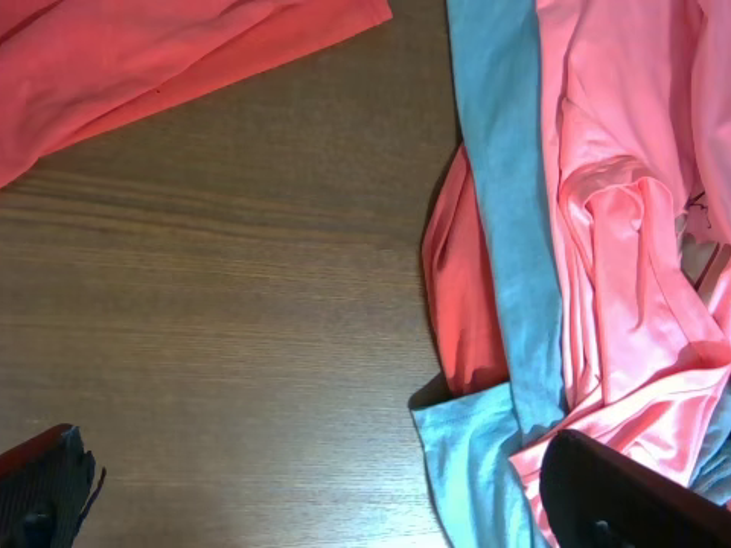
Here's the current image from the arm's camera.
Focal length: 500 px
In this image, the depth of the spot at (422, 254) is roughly 0.384 m.
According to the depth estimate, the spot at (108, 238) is 0.320 m from the camera.
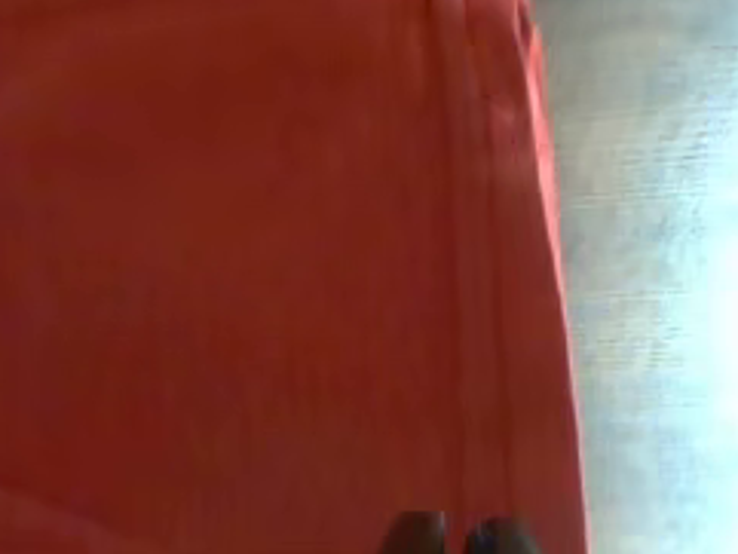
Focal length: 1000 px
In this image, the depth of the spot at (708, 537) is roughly 0.294 m.
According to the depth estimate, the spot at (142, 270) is 0.208 m from the camera.
